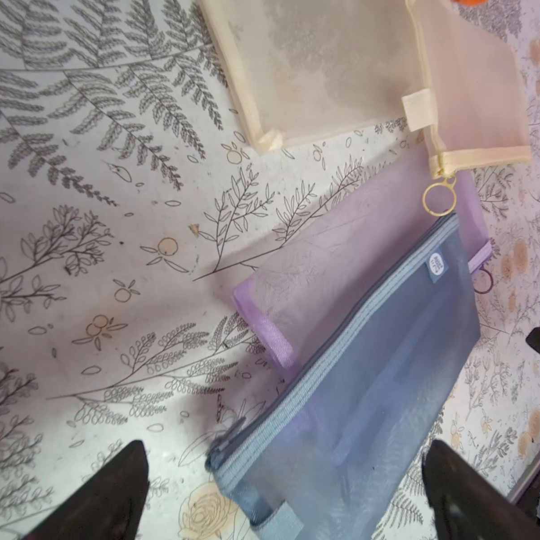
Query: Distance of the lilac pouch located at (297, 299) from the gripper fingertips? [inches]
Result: About 3.6 in straight-line.
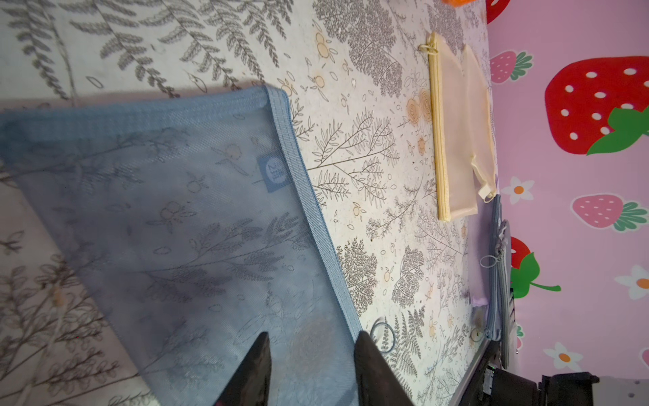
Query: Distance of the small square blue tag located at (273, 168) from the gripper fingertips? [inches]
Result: About 3.6 in straight-line.
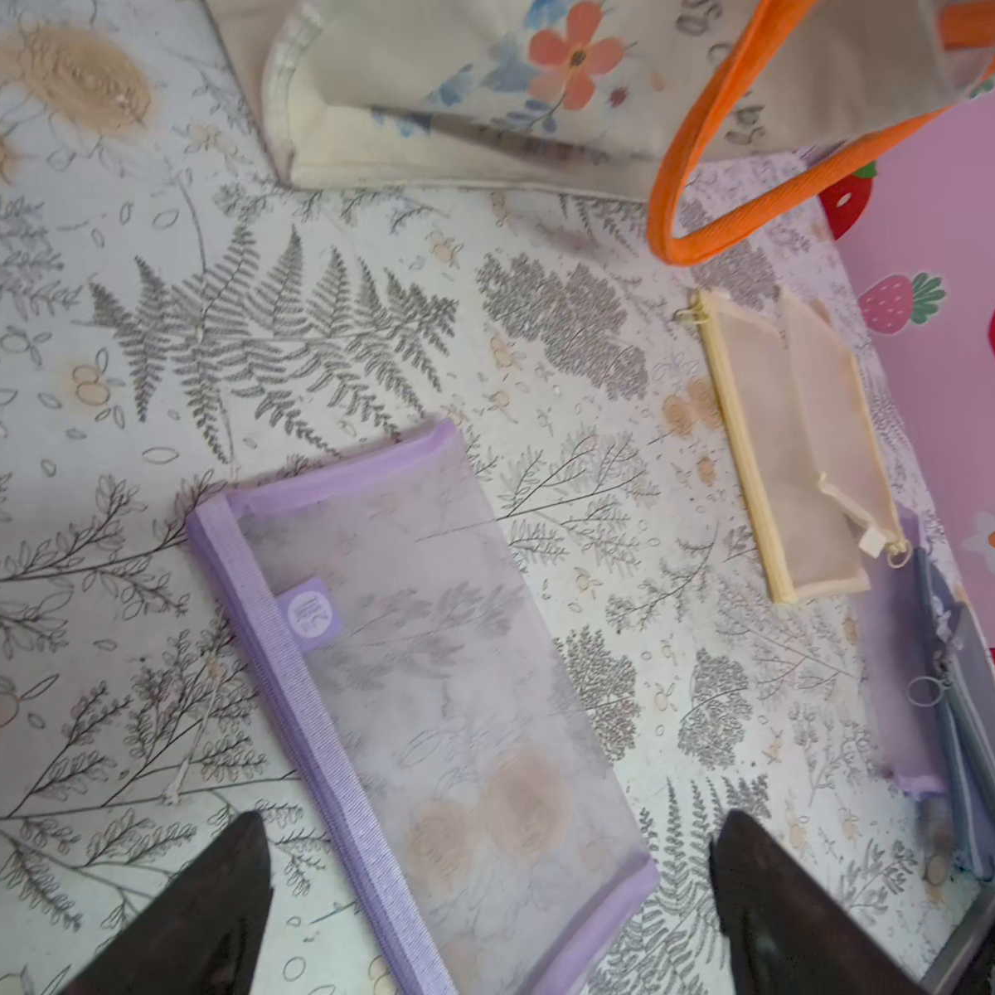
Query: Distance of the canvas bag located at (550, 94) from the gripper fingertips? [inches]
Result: About 11.0 in straight-line.
